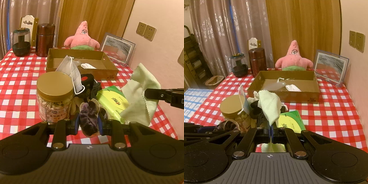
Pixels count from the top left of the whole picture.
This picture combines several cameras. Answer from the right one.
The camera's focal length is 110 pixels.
Would the pale green cloth at (270,107) be more than 240 millimetres from the camera in this shot?
=> No.
How far back is pixel (214,102) relative to pixel (297,107), as seen by the camera? Roughly is fine.
=> 77 millimetres.
Let me know whether the white crumpled tissue at (292,87) is farther from the camera than 1000 millimetres.
=> No.
Which would the camera see as farther away: pixel (207,67) or the pink star plush at (294,56)?
=> Pixel (207,67).
For this image, is pixel (241,9) less than 710 millimetres away from the camera?
=> No.
The pink star plush at (294,56) and pixel (207,67): distance? Roughly is fine.
=> 2231 millimetres.
Which of the two, pixel (222,75) or pixel (266,62), is further from the camera?
=> Pixel (222,75).
From where this photo was taken, how far away is pixel (268,51)? Roughly is fine.
=> 1585 millimetres.
